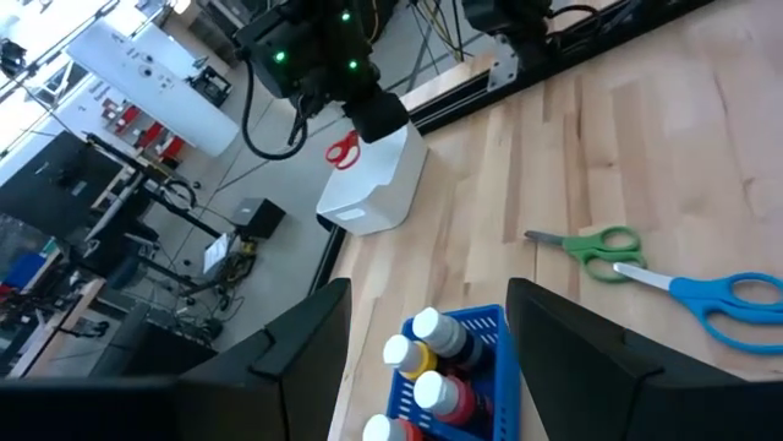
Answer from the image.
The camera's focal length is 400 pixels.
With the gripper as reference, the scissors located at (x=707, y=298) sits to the right.
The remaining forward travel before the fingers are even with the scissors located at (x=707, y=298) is 16 centimeters.
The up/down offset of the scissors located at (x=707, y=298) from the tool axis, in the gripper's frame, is 9 centimeters down.
